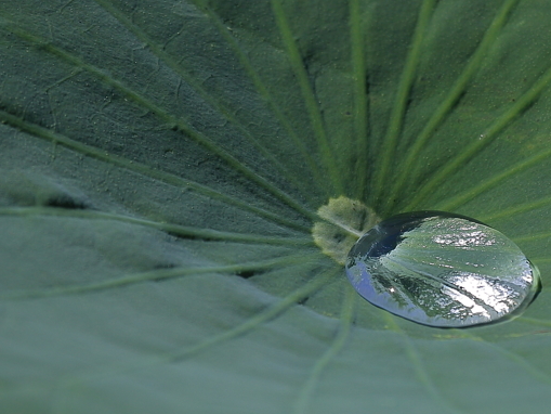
For the leaf center, the width is 0.7 inches.
In the real world, the longest dimension of the small water bead is about 1.9 inches.
distance from the leaf center at (342,225) to the small water bead at (441,270) is roughly 1.2 inches
